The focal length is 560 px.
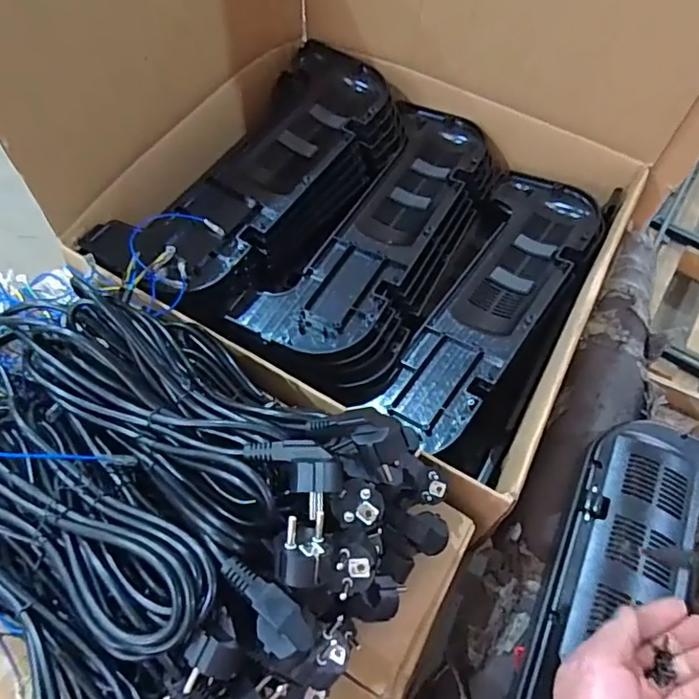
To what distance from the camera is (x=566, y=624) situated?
0.500 metres

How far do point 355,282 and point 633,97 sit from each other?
42.9 centimetres

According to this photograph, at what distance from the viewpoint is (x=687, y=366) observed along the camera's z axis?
155.3 cm

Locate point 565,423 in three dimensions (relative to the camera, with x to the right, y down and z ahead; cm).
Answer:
(25.3, 8.7, 65.7)

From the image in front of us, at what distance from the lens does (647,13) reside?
0.645 metres

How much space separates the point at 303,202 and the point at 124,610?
524mm

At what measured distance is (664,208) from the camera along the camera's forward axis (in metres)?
1.870

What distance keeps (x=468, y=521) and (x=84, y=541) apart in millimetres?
328

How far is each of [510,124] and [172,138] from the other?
485mm

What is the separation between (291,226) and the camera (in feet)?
2.358

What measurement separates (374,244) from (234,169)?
0.216 meters

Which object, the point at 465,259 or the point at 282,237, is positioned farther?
the point at 465,259

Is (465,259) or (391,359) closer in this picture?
(391,359)

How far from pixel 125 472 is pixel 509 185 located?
2.191 feet

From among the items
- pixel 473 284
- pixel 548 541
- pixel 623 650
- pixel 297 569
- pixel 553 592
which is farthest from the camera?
pixel 473 284

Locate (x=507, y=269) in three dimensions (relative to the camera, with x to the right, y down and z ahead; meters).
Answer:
(0.209, -0.106, 0.744)

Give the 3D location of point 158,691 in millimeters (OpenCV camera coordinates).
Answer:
(-125, 224, 367)

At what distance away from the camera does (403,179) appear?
2.649 ft

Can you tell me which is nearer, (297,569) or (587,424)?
(297,569)

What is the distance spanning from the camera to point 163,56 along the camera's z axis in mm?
655

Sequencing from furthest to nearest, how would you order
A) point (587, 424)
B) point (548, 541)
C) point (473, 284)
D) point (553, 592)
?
point (473, 284) → point (587, 424) → point (548, 541) → point (553, 592)

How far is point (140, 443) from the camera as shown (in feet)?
1.383

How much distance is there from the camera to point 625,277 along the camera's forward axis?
771mm
